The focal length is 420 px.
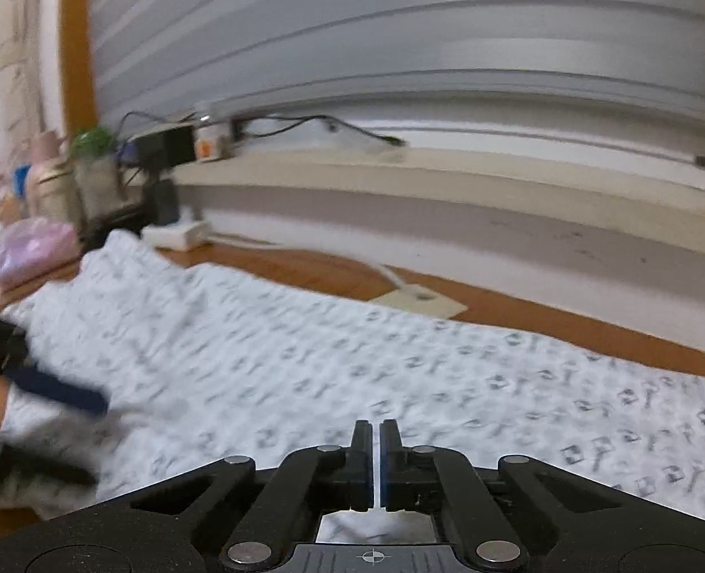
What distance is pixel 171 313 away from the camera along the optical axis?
0.35m

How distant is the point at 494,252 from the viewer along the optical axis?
0.36 m

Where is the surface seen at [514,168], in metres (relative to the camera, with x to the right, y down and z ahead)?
(0.130, -0.099, 0.321)

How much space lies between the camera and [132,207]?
24.73 inches

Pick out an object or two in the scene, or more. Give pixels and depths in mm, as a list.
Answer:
- purple bag (31, 248): 536 mm
- small plant (94, 145): 657 mm
- sill (422, 176): 333 mm
- white power strip (176, 232): 554 mm

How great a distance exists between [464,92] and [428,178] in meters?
0.14

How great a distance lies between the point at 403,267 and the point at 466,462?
13.51 inches

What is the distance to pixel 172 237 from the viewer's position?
1.833ft

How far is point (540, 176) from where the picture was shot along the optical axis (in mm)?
295

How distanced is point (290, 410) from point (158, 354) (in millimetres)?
131

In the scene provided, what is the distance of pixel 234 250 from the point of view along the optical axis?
53.1cm

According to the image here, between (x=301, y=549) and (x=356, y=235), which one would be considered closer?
(x=301, y=549)

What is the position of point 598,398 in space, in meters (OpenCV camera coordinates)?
(0.140, 0.062, 0.207)

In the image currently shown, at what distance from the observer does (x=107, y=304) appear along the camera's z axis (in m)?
0.39

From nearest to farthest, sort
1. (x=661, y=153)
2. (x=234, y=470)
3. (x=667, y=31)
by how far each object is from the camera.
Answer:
(x=234, y=470) < (x=667, y=31) < (x=661, y=153)

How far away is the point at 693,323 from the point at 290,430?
307 millimetres

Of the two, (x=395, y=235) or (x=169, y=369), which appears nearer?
(x=169, y=369)

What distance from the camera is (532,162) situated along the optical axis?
1.149 ft
